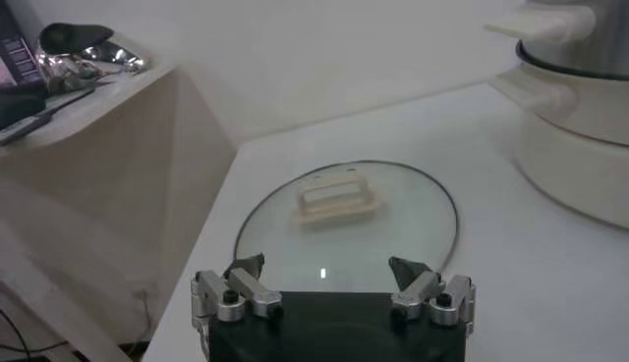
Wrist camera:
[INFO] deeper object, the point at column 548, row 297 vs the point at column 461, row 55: The point at column 461, row 55.
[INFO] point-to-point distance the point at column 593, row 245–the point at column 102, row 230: 106cm.
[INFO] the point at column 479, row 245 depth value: 34cm.
